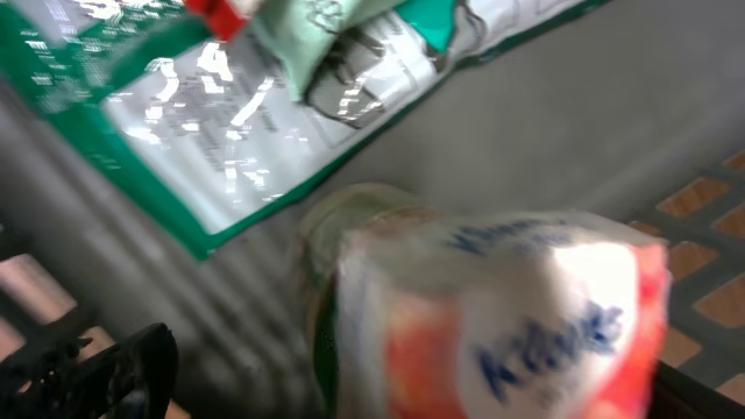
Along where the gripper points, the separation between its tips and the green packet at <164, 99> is six centimetres.
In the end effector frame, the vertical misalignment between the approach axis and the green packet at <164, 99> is five centimetres up.
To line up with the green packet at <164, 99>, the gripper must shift left.
